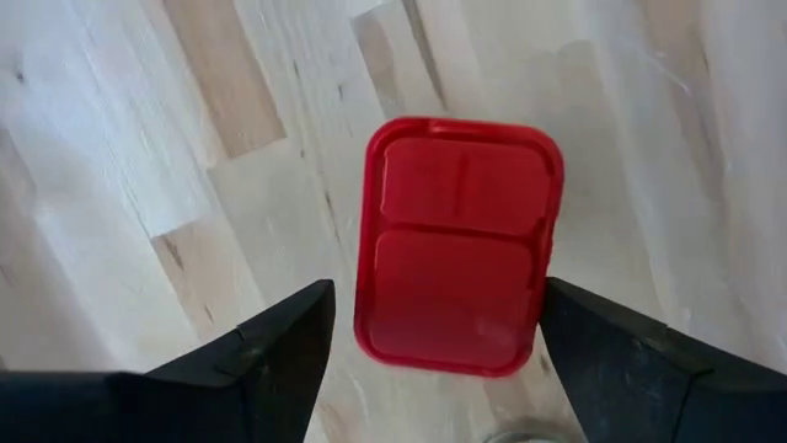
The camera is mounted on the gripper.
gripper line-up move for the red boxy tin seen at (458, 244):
right 0.5 cm; up 1.8 cm
